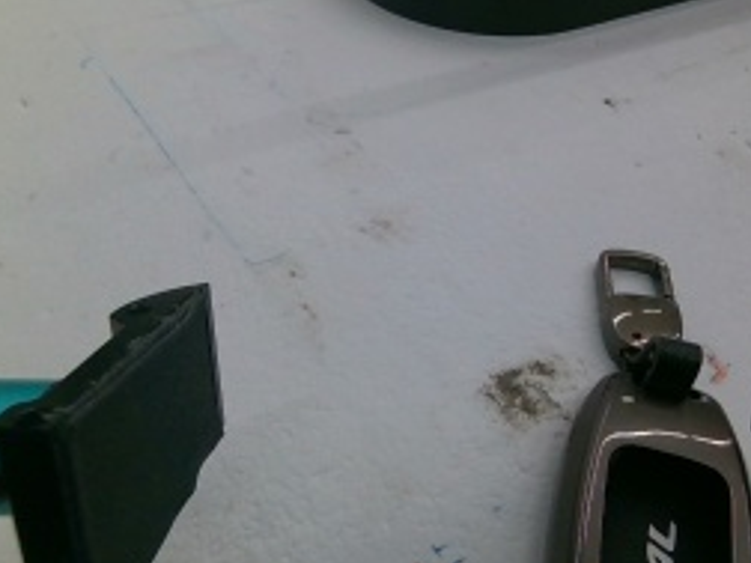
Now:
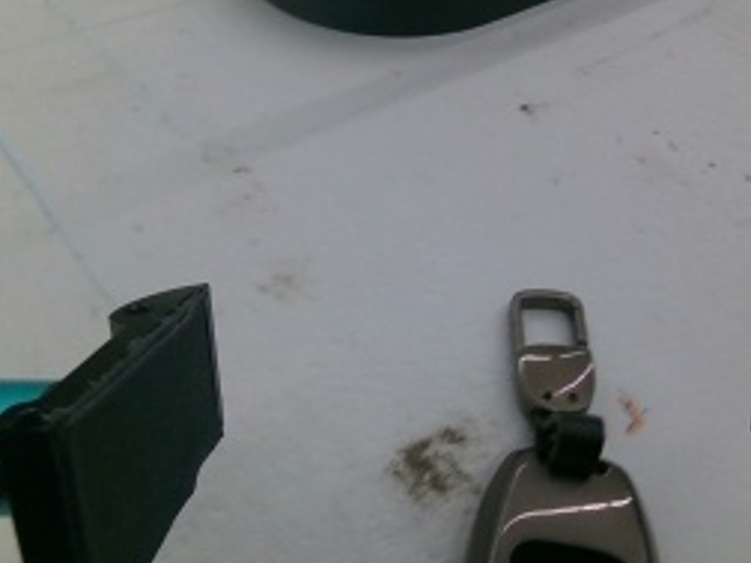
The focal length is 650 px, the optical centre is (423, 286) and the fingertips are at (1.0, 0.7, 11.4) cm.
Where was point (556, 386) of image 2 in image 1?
[645, 328]
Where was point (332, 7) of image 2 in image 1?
[426, 3]
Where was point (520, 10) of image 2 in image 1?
[603, 21]
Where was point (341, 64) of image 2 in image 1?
[434, 52]
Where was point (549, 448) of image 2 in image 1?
[647, 367]
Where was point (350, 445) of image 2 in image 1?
[444, 367]
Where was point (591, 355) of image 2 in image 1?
[678, 308]
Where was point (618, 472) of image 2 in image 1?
[711, 401]
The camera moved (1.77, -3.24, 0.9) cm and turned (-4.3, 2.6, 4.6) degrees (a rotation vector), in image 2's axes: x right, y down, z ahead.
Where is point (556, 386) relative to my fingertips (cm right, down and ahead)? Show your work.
Same point in image 1: (645, 328)
Lens distortion: small
With the camera's turn undone = (645, 328) rotated by (4.3, -2.6, -4.6) degrees = (613, 262)
Shift in y = 262 - 386 = -124 px
Pixels from centre = 262 - 286 = -24 px
Depth = (focal length × move down - pixels from centre × move ahead) / shift = (650 × (-3.24) - (-24) × 0.9) / (-124) = (-2106 - (-21.6)) / (-124) = -2084.4 / (-124) = 16.8 cm
Right of the camera = (x - centre x) × depth / focal length = (556 - 423) × 16.8 / 650 = 3.4 cm
Down from the camera = (y - centre y) × depth / focal length = (386 - 286) × 16.8 / 650 = 2.6 cm
Offset = (right, down, depth) - fingertips = (3.4, 2.6, 16.8) - (1.0, 0.7, 11.4) = (2.4, 1.9, 5.4) cm
Between the fingers? no
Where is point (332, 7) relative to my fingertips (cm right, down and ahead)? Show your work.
Same point in image 1: (426, 3)
Lens distortion: small
With the camera's turn undone = (426, 3) rotated by (4.3, -2.6, -4.6) degrees = (370, -56)
Shift in y = -56 - 7 = -63 px
Pixels from centre = -56 - 286 = -342 px
Depth = (focal length × move down - pixels from centre × move ahead) / shift = (650 × (-3.24) - (-342) × 0.9) / (-63) = (-2106 - (-307.8)) / (-63) = -1798.2 / (-63) = 28.5 cm
Right of the camera ≈ -4.1 cm
Down from the camera ≈ -12.4 cm
Offset = (right, down, depth) - fingertips = (-4.1, -12.4, 28.5) - (1.0, 0.7, 11.4) = (-5.1, -13.1, 17.1) cm
Between the fingers? no
